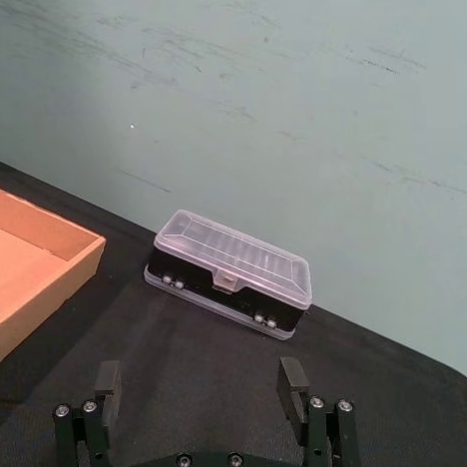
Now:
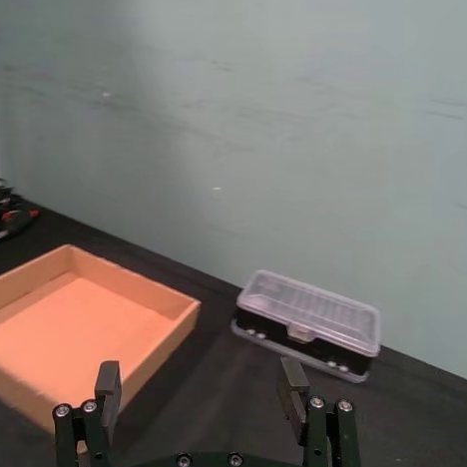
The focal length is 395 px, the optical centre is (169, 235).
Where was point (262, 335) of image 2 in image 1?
[181, 284]
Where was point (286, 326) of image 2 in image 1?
[212, 273]
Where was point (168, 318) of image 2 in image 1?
[62, 259]
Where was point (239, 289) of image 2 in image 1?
[153, 232]
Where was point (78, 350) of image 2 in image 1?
out of view
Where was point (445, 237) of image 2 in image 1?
[361, 197]
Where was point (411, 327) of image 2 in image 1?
[317, 288]
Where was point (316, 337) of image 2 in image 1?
[245, 287]
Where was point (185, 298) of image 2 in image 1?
[87, 234]
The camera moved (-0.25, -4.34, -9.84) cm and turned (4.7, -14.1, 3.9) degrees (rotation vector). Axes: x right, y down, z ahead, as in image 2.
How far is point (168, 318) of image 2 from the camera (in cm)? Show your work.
In image 1: (62, 259)
Lens distortion: small
With the camera's turn undone = (62, 259) rotated by (-4.7, 14.1, -3.9) degrees = (164, 294)
Disparity in y = 294 - 318 = -24 px
Pixels from centre = 294 - 235 = 59 px
Depth = (focal length * move down - pixels from centre * move ahead) / disparity = (395 * (-4.34) - 59 * (-9.84)) / (-24) = (-1714.3 - (-580.56)) / (-24) = -1133.74 / (-24) = 47.2 cm
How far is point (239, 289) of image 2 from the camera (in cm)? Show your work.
In image 1: (153, 232)
Lens distortion: small
With the camera's turn undone = (153, 232) rotated by (-4.7, 14.1, -3.9) degrees = (252, 263)
Disparity in y = 263 - 289 = -26 px
Pixels from centre = 263 - 235 = 28 px
Depth = (focal length * move down - pixels from centre * move ahead) / disparity = (395 * (-4.34) - 28 * (-9.84)) / (-26) = (-1714.3 - (-275.52)) / (-26) = -1438.78 / (-26) = 55.3 cm
